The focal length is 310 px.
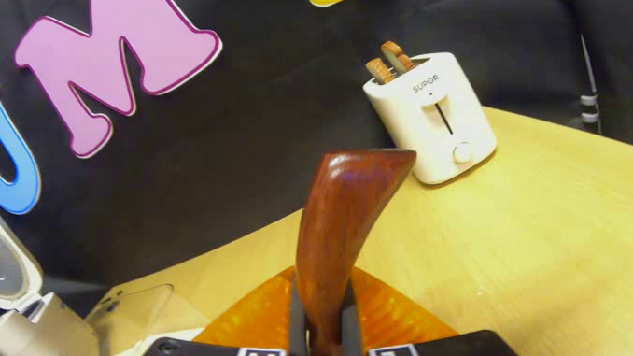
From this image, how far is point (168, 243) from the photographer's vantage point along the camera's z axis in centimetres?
58.9

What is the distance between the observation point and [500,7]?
371 mm

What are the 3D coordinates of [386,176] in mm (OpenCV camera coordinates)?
(20, 0, 86)

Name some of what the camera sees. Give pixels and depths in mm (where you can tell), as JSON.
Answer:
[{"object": "wooden table", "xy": [577, 262]}, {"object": "cooker", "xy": [31, 345]}, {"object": "wooden spoon", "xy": [344, 224], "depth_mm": 89}, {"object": "clear container", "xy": [130, 321]}, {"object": "white toaster", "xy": [433, 116], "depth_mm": 332}]

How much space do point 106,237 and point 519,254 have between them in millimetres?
731

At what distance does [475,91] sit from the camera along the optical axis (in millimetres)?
484

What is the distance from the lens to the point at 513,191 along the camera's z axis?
0.29 m

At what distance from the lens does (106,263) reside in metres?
0.59

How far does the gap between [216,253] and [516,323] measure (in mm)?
577

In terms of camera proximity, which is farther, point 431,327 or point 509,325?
point 509,325

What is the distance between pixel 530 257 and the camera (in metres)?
0.21

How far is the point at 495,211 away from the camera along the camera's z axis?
292 millimetres

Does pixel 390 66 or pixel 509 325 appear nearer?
pixel 509 325

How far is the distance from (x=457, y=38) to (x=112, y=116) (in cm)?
62.2

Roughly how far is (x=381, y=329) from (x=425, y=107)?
0.992 feet

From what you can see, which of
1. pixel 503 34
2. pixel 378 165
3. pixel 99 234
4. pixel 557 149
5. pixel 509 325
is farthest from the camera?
pixel 99 234

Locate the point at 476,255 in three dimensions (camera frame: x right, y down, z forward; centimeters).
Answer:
(15.8, 9.3, 26.0)

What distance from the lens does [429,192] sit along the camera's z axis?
403mm
